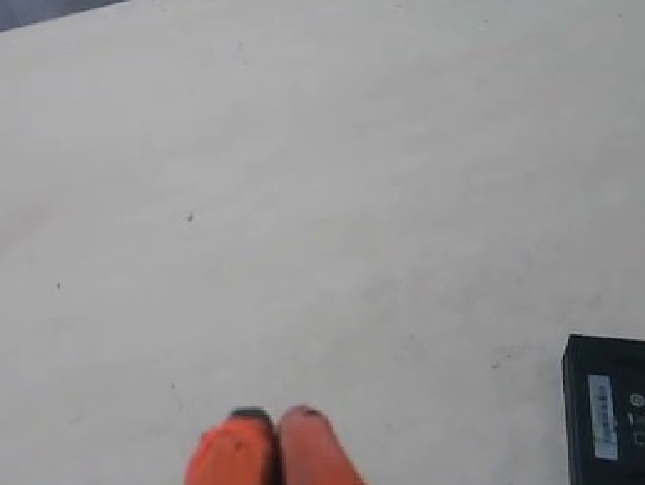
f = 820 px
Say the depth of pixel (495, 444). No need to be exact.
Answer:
Around 15 in
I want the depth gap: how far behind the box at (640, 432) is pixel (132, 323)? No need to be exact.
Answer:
Around 3 in
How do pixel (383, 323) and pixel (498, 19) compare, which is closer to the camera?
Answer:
Pixel (383, 323)
